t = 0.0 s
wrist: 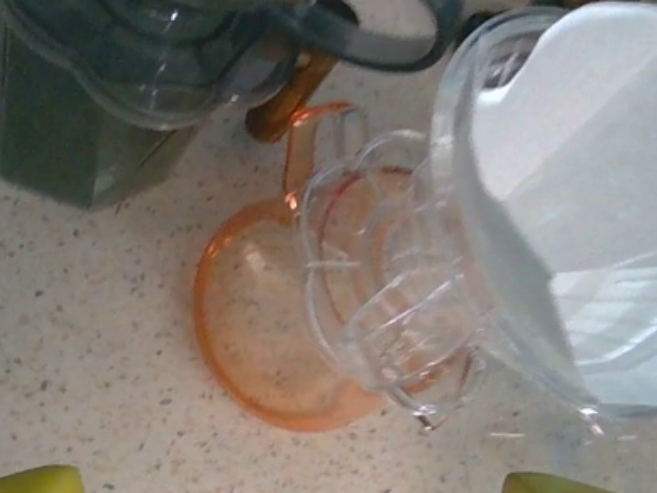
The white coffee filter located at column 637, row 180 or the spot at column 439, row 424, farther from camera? spot at column 439, row 424
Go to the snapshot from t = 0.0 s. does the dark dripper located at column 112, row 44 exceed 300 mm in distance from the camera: no
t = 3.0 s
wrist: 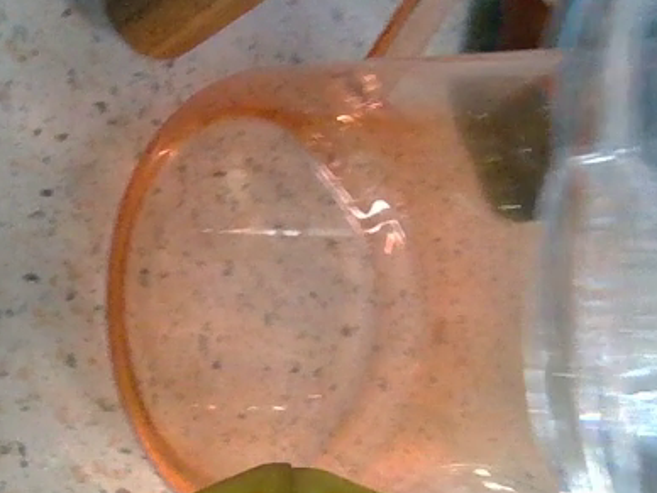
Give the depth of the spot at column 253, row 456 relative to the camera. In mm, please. 153
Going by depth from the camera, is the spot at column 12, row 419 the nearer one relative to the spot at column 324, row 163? yes
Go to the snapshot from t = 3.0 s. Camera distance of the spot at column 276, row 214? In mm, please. 166
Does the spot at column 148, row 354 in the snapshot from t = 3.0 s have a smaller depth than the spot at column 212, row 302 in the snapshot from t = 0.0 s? yes
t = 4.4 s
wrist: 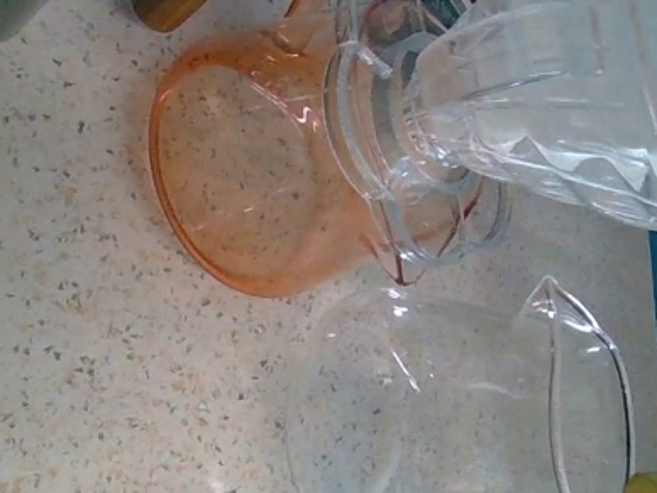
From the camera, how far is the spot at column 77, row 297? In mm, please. 206
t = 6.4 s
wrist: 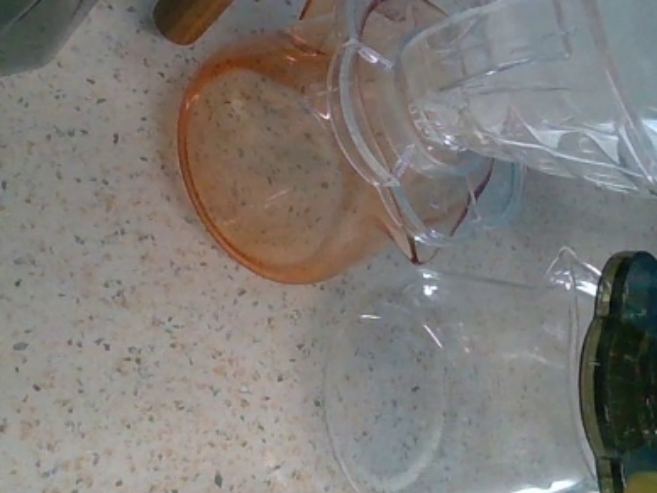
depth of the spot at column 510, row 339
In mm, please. 400
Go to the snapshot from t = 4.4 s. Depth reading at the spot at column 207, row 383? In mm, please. 241
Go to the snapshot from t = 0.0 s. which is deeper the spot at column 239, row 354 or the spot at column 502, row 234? spot at column 239, row 354
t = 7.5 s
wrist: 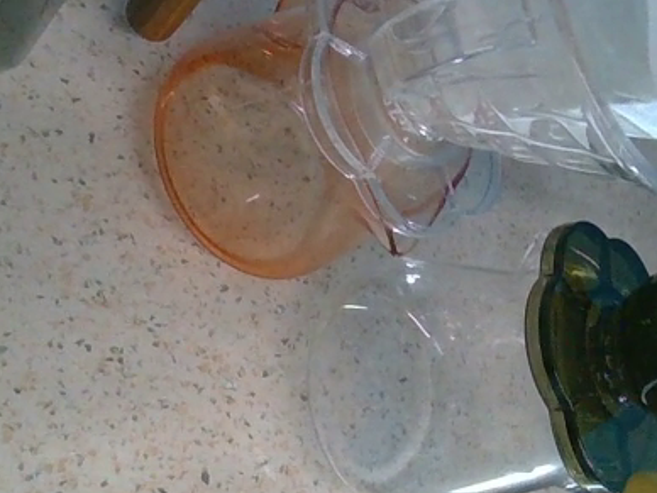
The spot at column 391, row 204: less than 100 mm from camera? no
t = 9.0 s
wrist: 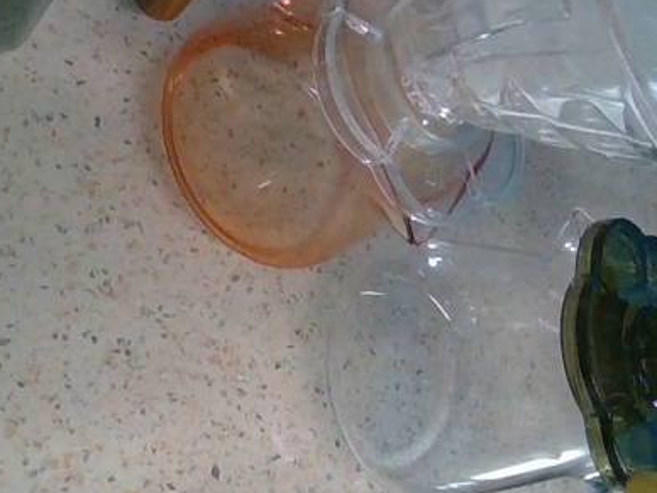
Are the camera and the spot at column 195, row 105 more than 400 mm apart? no
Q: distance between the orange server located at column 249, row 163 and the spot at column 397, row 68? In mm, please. 101
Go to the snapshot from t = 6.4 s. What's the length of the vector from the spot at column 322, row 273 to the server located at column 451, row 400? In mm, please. 110
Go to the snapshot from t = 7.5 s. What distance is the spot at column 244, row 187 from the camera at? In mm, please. 282
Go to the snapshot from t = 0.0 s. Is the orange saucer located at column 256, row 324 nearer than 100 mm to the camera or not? no
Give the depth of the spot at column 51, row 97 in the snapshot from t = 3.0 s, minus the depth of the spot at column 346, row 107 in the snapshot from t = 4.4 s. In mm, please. -60
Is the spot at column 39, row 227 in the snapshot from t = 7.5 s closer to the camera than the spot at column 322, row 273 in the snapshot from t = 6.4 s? yes
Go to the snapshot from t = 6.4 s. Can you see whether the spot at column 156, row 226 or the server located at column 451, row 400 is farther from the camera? server located at column 451, row 400
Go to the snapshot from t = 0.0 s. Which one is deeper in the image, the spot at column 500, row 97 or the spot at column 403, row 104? spot at column 403, row 104
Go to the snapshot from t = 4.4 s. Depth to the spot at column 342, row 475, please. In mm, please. 292
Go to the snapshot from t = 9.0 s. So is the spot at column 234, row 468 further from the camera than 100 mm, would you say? yes
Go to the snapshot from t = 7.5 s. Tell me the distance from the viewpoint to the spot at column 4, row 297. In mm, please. 202
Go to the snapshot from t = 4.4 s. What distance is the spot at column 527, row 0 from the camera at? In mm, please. 146
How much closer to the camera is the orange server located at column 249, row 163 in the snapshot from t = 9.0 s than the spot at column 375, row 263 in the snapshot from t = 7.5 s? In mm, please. 61
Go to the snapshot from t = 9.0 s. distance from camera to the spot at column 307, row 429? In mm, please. 269
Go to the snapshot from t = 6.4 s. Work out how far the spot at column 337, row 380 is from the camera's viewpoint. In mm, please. 295
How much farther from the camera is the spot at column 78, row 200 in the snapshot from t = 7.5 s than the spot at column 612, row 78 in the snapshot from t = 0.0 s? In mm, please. 54
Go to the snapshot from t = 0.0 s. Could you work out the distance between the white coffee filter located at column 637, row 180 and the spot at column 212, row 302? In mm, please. 173
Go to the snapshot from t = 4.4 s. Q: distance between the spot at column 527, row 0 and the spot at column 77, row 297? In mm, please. 153
